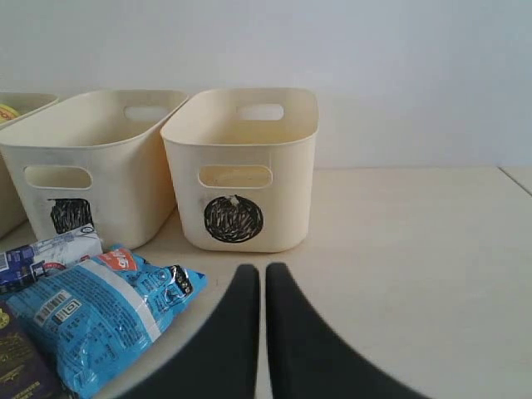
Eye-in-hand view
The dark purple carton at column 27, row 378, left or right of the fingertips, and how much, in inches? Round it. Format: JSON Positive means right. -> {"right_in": -7}
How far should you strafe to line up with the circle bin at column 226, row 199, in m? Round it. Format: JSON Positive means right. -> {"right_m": -0.04}
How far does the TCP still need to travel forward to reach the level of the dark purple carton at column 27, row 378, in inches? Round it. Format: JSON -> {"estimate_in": 5}
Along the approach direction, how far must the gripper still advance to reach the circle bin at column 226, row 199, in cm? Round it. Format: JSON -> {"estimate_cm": 31}
